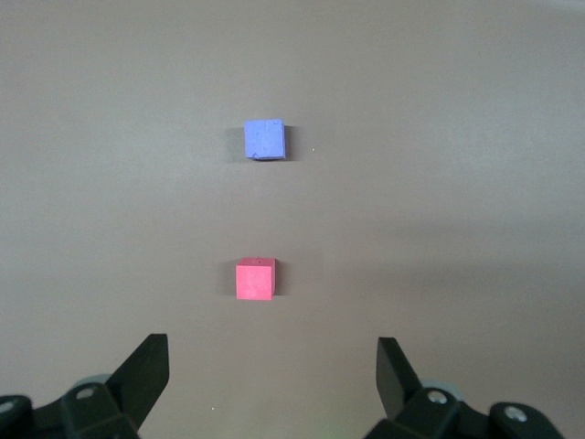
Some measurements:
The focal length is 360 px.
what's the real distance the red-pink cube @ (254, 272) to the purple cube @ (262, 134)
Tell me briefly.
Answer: Close to 225 millimetres.
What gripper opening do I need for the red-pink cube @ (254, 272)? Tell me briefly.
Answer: Close to 65 millimetres.
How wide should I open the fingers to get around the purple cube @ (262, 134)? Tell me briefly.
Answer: It measures about 63 millimetres.
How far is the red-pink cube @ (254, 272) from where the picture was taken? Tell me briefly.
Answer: 593 millimetres, roughly.
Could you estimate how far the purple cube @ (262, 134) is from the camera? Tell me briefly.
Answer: 565 millimetres or so.
